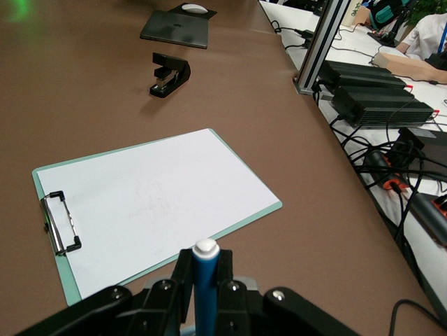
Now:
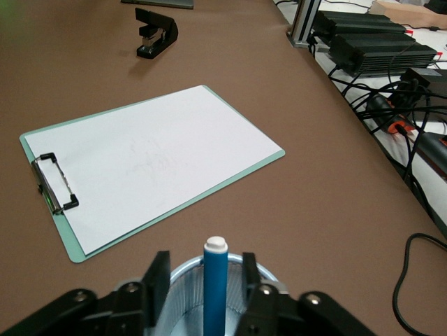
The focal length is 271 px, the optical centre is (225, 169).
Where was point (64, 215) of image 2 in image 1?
[66, 257]
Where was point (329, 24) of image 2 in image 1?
[333, 74]
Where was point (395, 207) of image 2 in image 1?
[385, 269]
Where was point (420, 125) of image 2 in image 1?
[413, 185]
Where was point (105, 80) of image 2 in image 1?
[118, 118]
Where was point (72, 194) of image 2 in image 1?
[76, 236]
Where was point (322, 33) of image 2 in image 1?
[326, 81]
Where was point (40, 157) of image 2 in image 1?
[49, 195]
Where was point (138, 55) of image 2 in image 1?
[151, 93]
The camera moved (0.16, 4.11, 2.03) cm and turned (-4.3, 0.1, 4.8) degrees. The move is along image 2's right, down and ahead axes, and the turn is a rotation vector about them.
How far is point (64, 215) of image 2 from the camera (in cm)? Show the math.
In image 1: (66, 257)
Lens distortion: small
Corrected for the turn = (66, 257) rotated by (4.3, -0.1, -4.8) degrees = (76, 248)
Shift in y = 248 - 215 = 33 px
Pixels from centre = 248 - 169 = 79 px
Depth = (focal length × move down - pixels from centre × move ahead) / shift = (271 × 4.11 - 79 × 2.03) / 33 = (1113.81 - 160.37) / 33 = 953.44 / 33 = 28.9 cm
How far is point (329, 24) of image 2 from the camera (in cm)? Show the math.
In image 1: (333, 74)
Lens distortion: small
Corrected for the turn = (333, 74) rotated by (4.3, -0.1, -4.8) degrees = (326, 42)
Shift in y = 42 - 24 = 18 px
Pixels from centre = 42 - 169 = -127 px
Depth = (focal length × move down - pixels from centre × move ahead) / shift = (271 × 4.11 - (-127) × 2.03) / 18 = (1113.81 - (-257.81)) / 18 = 1371.62 / 18 = 76.2 cm
